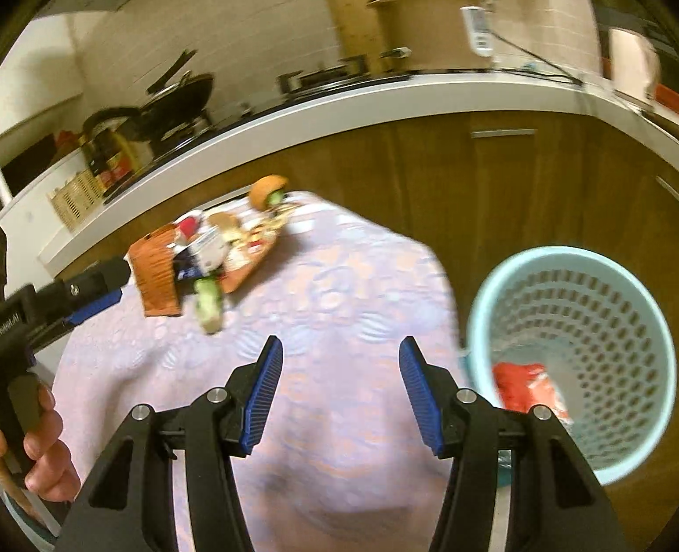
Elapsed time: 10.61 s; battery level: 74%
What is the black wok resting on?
The stove on the counter
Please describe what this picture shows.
The picture shows a kitchen in which black gripper jaws face a table with a patterned cloth and a small pile of assorted items, with a light blue perforated basket to the right and a curved counter behind.
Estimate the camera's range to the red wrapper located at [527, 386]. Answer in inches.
~11.1 inches
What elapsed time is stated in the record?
The stated elapsed time is 10.61 s.
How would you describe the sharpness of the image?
Somewhat soft and blurry
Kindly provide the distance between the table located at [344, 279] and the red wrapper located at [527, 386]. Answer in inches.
~11.7 inches
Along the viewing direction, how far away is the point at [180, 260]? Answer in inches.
~9.8 inches
